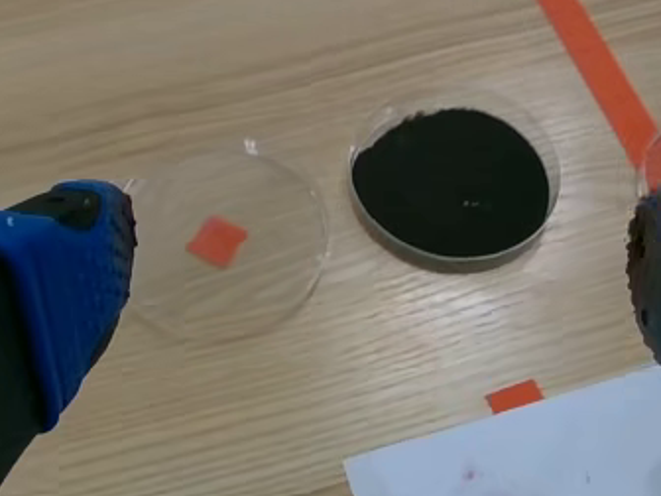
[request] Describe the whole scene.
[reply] Round clear dishes sit on a light wood-grain surface, one of them holding a black material. Pieces of orange-red tape mark the surface, and a white sheet lies at the lower right. Parts of the gripper, one of them blue and black, show at the left and right edges.
[request] Let me know the depth of the empty petri dish at 217,243. Tell me briefly.
[reply] Roughly 317 mm.
[request] How far does the camera sit from point 599,52? Tell me briefly.
[reply] Roughly 370 mm from the viewpoint.
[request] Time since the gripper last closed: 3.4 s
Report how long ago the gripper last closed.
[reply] 3.4 seconds ago.
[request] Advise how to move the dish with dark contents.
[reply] Grip it gently by its sides and keep it level so nothing spills.
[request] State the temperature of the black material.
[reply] Can't tell from the photo.
